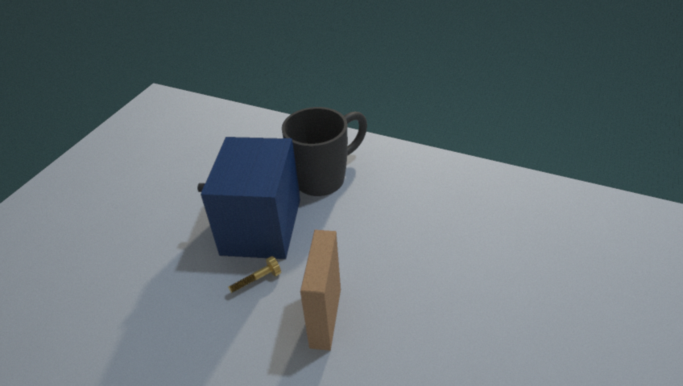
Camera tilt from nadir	47 deg
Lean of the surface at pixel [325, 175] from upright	6 deg
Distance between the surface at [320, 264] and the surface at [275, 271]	0.10 m
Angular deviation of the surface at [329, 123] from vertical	2 deg
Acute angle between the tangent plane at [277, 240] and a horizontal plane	90 deg
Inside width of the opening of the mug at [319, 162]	0.06 m
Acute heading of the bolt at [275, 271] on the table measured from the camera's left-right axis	35 deg
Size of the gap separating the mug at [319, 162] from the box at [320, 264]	0.12 m
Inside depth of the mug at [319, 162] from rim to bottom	0.07 m
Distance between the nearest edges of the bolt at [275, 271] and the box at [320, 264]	0.04 m
